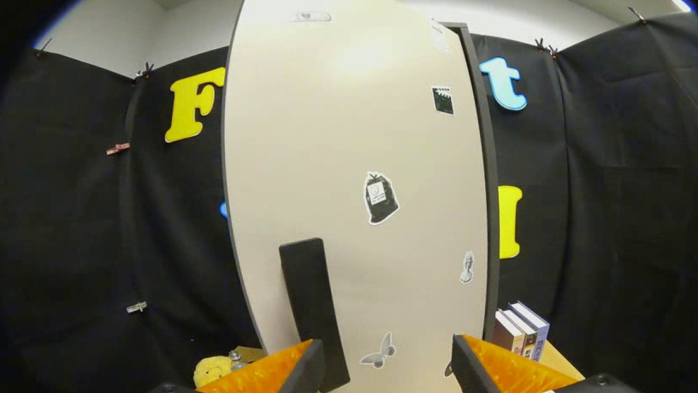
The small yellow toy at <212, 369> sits fifty-six centimetres from the camera.
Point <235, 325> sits eighty-seven centimetres from the camera.
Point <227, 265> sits eighty-seven centimetres from the camera.
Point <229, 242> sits eighty-seven centimetres from the camera.
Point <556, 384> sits six centimetres from the camera.
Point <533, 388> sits six centimetres from the camera.
